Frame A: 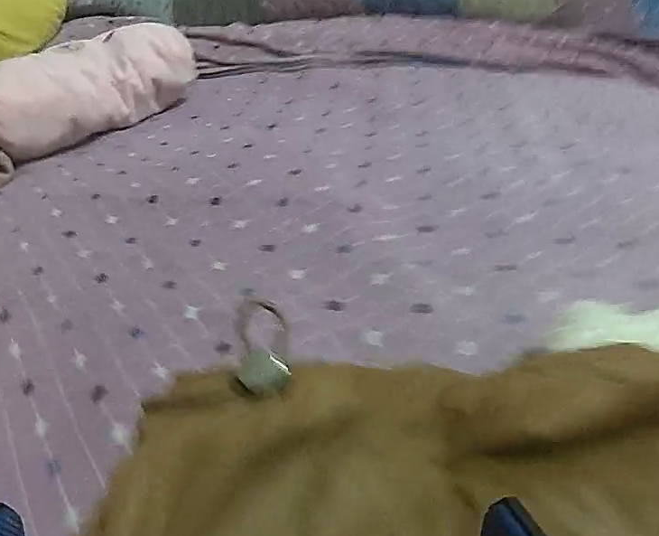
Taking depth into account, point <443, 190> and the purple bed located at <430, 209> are 3.5 centimetres apart.
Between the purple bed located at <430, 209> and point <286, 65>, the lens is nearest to the purple bed located at <430, 209>.
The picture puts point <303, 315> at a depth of 28.8 centimetres.
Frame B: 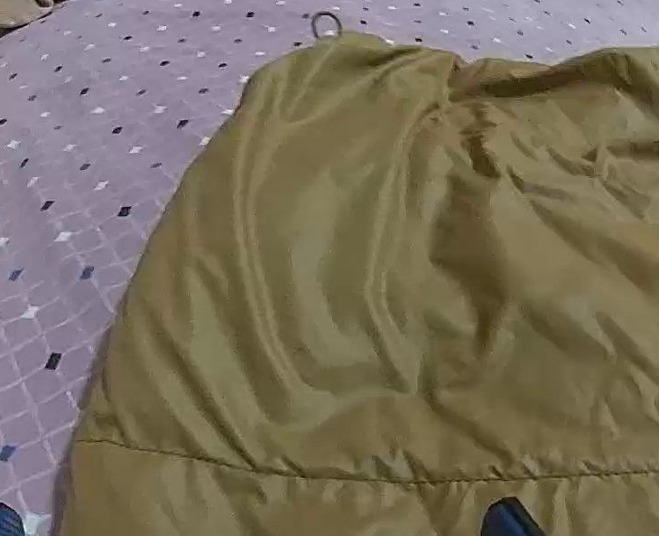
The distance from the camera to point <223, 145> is 19.6 centimetres.
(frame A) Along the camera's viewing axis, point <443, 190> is 41.6 centimetres out.
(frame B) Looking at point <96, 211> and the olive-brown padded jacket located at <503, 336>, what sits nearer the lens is the olive-brown padded jacket located at <503, 336>.
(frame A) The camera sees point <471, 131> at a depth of 53.2 centimetres.
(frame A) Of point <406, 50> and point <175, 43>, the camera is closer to point <175, 43>.
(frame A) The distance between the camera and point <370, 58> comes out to 76.4 centimetres.
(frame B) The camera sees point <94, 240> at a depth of 26.6 centimetres.
